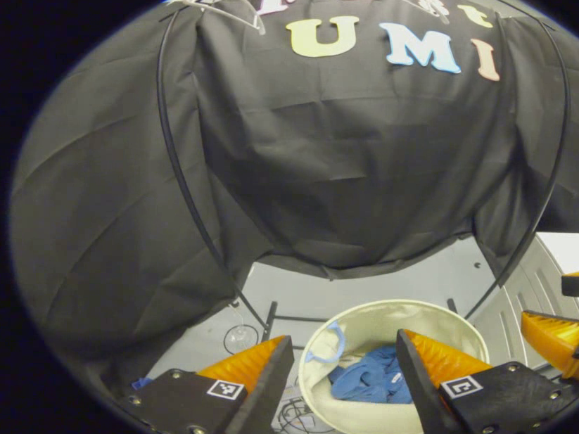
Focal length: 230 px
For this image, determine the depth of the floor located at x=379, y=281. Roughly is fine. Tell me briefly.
126 cm from the camera.
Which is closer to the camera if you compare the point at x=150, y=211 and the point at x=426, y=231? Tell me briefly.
the point at x=150, y=211
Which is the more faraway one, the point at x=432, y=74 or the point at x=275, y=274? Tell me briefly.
The point at x=275, y=274 is farther.
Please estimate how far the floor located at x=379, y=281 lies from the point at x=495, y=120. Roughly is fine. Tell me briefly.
About 126 cm, straight-line.
